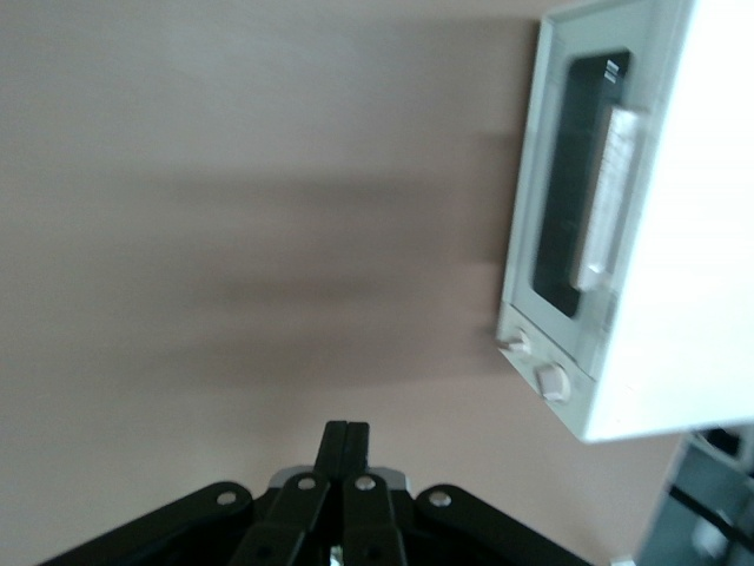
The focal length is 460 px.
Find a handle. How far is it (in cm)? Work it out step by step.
Position in the image: (619, 132)
Edge pixels: (582, 290), (624, 109)
Size in the image = √((624 - 582)² + (290 - 109)²) = 186 px
Real size ≈ 13.4 cm
Depth = focal length · real size / size in the image = 460 · 13.4 / 186 = 33.1 cm
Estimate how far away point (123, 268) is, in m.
0.452
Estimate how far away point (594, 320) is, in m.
0.377
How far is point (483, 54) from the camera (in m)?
0.454
